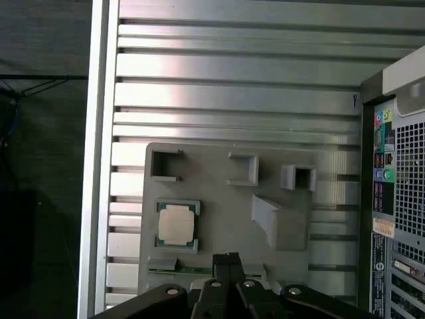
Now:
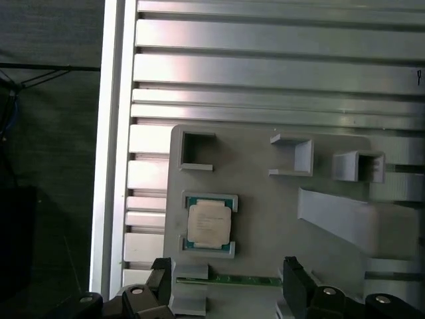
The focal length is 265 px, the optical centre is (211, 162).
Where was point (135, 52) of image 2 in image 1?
[116, 81]
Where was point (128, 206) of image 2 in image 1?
[111, 210]
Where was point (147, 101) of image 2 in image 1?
[126, 122]
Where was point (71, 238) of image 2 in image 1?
[69, 239]
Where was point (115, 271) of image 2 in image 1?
[100, 265]
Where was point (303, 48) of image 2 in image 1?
[257, 76]
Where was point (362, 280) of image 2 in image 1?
[307, 271]
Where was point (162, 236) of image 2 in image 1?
[139, 235]
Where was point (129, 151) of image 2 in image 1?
[111, 165]
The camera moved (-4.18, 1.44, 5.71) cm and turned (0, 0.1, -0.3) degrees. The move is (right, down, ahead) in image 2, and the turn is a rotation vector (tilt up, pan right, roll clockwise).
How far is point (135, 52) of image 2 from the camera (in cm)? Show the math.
Same point in image 1: (116, 81)
Lens distortion: small
Corrected for the turn = (116, 81) rotated by (0, -0.1, 0.3) degrees = (116, 80)
Parallax in y = 80 − 52 = 28 px
Pixels from centre = 80 − 162 = -82 px
Depth = (focal length × move down − pixels from centre × move ahead) / parallax = (265 × 1.44 − (-82) × 5.71) / 28 = (381.6 − (-468.22)) / 28 = 849.82 / 28 = 30.4 cm
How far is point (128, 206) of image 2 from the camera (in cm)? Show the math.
Same point in image 1: (111, 210)
Lens distortion: small
Corrected for the turn = (111, 210) rotated by (0, -0.1, 0.3) degrees = (110, 210)
Parallax in x = 110 − 128 = -18 px
Pixels from centre = 110 − 211 = -101 px
Depth = (focal length × move right − pixels from centre × move ahead) / parallax = (265 × (-4.18) − (-101) × 5.71) / (-18) = (-1107.7 − (-576.71)) / (-18) = -530.99 / (-18) = 29.5 cm
